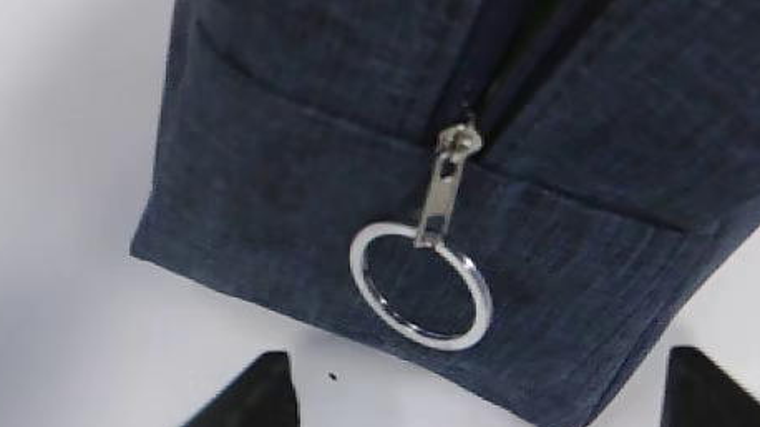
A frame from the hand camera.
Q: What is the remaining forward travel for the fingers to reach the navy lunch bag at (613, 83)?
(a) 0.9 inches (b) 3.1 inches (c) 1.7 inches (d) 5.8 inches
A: a
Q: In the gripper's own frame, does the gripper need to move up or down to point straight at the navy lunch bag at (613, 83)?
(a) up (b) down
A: a
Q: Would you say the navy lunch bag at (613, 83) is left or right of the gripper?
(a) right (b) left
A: a
